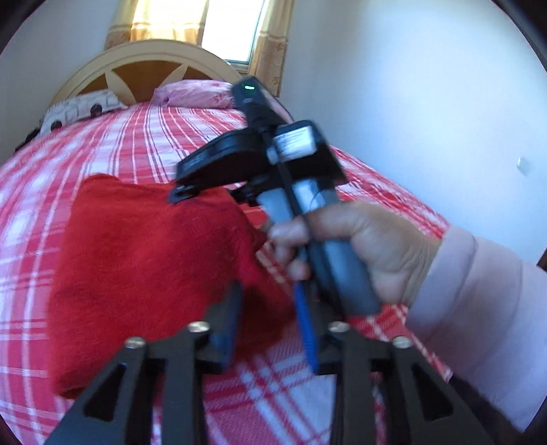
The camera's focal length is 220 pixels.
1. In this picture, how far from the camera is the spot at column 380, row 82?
~120.4cm
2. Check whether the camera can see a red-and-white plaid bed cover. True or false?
True
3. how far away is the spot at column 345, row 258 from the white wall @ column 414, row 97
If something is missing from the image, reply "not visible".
~150.6cm
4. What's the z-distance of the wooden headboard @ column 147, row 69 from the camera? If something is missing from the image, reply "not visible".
~112.0cm
